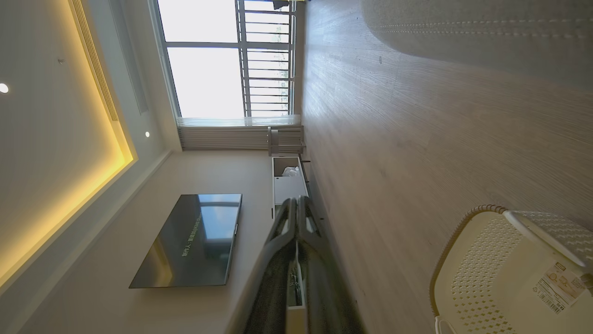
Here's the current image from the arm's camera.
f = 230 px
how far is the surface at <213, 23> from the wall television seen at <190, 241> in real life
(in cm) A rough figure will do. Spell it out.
Two hundred eighty centimetres.
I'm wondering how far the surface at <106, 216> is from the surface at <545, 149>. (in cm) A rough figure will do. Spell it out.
Three hundred thirty-seven centimetres.
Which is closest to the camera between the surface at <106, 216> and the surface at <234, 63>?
The surface at <106, 216>.
